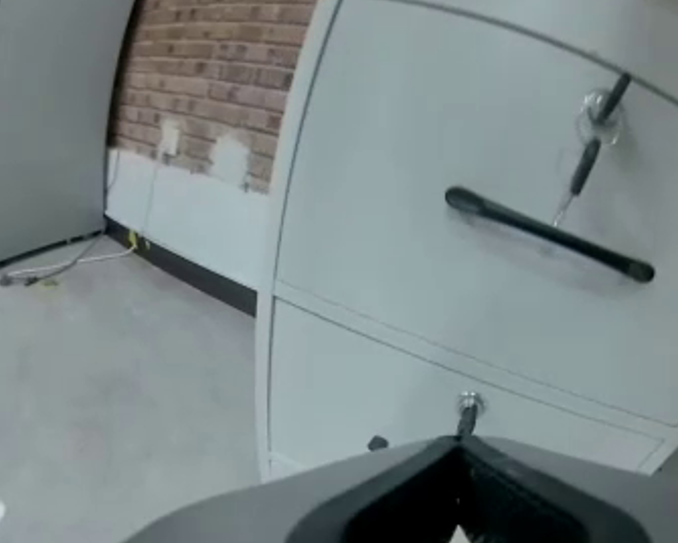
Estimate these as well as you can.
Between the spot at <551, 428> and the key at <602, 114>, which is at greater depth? the spot at <551, 428>
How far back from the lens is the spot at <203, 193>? 39.3 inches
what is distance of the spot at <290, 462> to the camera 11.5 inches
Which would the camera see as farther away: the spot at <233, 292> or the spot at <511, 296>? the spot at <233, 292>
